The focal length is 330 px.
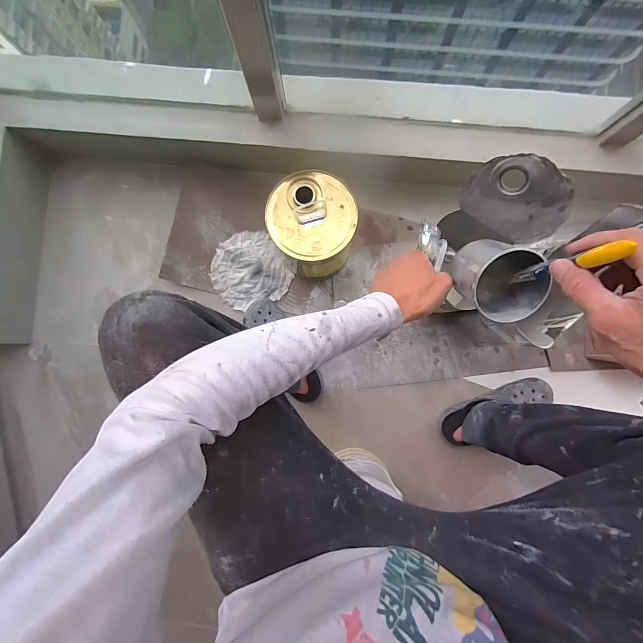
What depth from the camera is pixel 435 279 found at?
0.365 meters

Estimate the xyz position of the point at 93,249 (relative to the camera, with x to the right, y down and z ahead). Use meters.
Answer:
(-0.551, -0.174, 0.806)

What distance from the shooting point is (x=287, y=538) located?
36.8cm

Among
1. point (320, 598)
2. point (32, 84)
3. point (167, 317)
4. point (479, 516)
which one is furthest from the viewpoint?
point (32, 84)

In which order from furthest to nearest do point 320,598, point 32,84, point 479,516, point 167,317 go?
point 32,84
point 479,516
point 167,317
point 320,598

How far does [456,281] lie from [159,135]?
0.689m

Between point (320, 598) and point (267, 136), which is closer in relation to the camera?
point (320, 598)

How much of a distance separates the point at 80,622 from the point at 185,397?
0.457 feet

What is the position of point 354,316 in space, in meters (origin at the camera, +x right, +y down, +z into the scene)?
(0.033, -0.005, 0.338)

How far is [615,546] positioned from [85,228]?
109.2cm

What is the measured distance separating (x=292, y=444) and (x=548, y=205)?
491 mm

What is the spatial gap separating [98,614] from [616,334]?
33.7 cm

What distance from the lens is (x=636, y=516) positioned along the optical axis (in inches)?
13.66

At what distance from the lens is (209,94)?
688 mm

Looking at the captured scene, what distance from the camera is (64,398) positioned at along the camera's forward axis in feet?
2.660

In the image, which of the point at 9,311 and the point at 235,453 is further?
the point at 9,311

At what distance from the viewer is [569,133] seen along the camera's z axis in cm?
66.0

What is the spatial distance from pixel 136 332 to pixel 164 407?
0.325ft

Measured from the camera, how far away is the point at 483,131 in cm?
66.9

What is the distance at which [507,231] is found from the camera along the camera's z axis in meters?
0.553

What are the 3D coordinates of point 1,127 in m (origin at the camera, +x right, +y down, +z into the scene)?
(-0.678, -0.410, 0.705)

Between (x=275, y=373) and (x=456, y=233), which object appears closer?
(x=275, y=373)

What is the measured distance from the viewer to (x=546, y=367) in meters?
0.764
